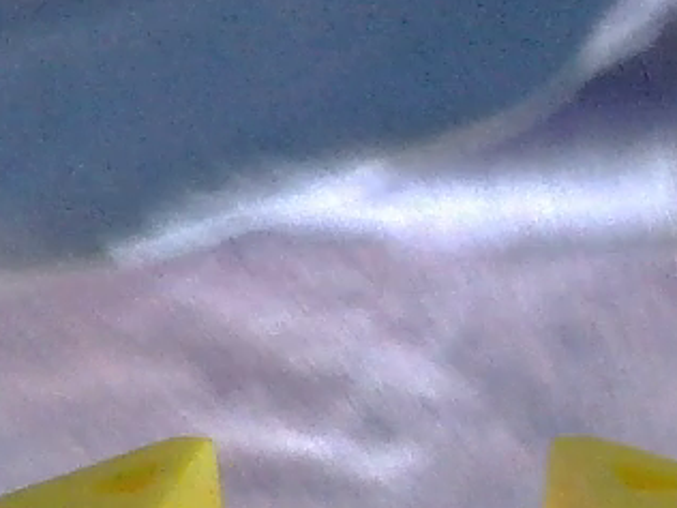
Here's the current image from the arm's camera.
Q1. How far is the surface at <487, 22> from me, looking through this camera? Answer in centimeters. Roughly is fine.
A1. About 11 cm from the camera.

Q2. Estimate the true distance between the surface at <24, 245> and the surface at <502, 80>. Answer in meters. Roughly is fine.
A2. Close to 0.07 m.

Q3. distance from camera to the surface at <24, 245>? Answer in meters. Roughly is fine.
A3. Looks like 0.12 m.

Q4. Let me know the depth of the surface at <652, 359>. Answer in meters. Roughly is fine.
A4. About 0.13 m.

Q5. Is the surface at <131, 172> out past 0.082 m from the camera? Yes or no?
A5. Yes.

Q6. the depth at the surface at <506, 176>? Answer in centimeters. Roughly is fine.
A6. Close to 12 cm.

